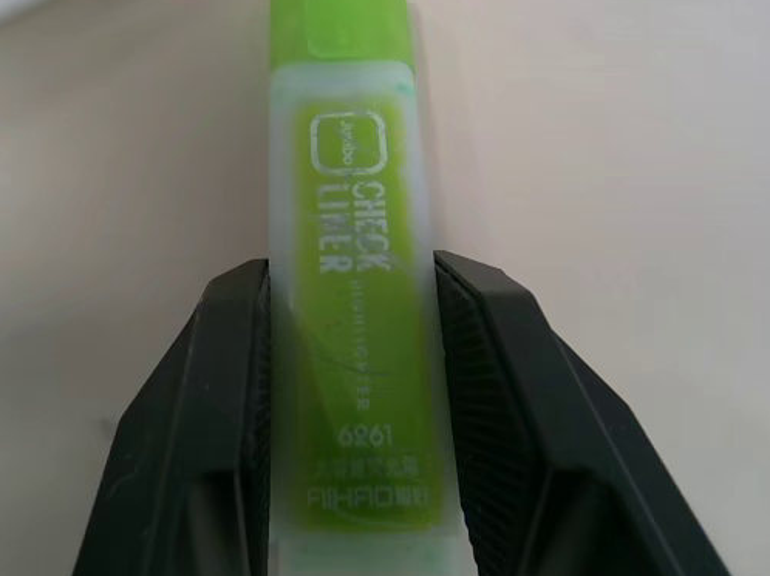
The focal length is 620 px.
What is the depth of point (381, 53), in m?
0.096
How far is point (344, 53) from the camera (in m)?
0.096
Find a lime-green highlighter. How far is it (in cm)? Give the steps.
Location: (353, 179)
Endpoints: (271, 257), (432, 257)
Size in pixels = 432 - 271 = 161 px
Real size ≈ 2.2 cm
Depth = focal length × real size / size in pixels = 620 × 2.2 / 161 = 8.5 cm
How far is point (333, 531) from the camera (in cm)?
7.6
